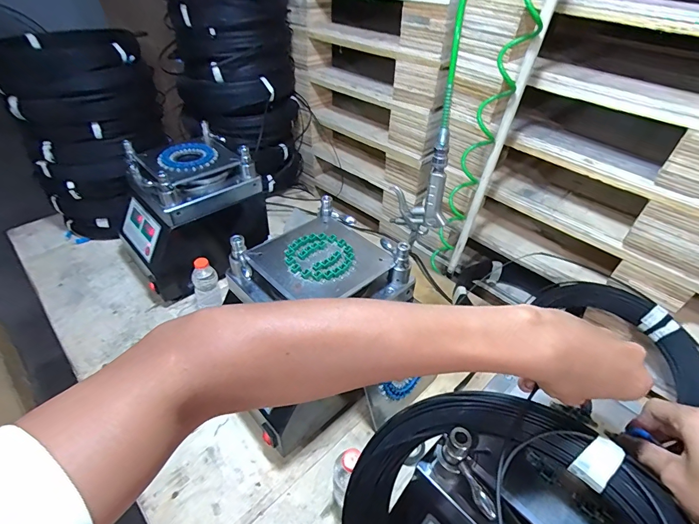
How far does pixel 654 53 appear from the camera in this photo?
0.792m

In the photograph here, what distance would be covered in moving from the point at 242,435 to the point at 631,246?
78.7cm

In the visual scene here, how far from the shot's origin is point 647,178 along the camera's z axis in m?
0.652

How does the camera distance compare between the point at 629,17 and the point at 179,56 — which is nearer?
the point at 629,17

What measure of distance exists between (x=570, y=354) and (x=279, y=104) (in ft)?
3.434

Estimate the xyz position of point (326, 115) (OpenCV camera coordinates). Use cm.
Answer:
(-7.7, -48.1, 121.9)

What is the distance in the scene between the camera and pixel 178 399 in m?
0.208

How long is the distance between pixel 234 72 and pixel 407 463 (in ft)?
3.211

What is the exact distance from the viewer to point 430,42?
83.1 centimetres

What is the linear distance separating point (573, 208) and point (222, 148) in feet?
2.706

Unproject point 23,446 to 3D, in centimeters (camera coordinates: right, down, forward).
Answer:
(-15.5, 8.8, 17.7)

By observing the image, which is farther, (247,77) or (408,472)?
(247,77)

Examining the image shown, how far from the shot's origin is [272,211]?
113.4 cm

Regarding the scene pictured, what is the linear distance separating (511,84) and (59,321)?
1032 mm

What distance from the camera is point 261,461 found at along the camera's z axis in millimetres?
601

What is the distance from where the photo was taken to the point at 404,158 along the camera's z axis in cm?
101.8

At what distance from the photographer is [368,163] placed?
1.207 meters

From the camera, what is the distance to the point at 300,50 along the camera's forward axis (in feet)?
3.702

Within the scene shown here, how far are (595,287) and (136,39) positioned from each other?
3.800 ft

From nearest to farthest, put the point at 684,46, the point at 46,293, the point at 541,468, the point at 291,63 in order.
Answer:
1. the point at 541,468
2. the point at 684,46
3. the point at 46,293
4. the point at 291,63

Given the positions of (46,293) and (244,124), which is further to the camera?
(244,124)

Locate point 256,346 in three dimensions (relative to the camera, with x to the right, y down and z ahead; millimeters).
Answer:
(-56, 51, 225)

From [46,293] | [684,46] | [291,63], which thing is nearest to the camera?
[684,46]
